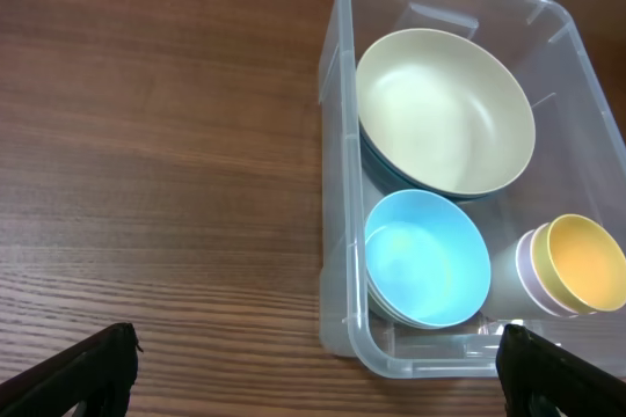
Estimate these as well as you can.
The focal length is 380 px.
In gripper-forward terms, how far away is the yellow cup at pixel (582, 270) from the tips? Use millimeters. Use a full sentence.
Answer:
Counting only the direction the gripper points, the yellow cup at pixel (582, 270) is ahead of the jaw tips by 176 mm.
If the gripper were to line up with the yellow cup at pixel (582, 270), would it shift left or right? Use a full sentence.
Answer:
To grasp the yellow cup at pixel (582, 270), the jaws have to slide right.
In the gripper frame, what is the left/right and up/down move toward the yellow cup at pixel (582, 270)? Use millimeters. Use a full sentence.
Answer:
To line the gripper up with the yellow cup at pixel (582, 270) in its own frame, it should move 211 mm right and 103 mm down.
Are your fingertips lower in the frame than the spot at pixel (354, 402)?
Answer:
No.
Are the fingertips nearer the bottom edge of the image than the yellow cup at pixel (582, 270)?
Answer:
Yes.
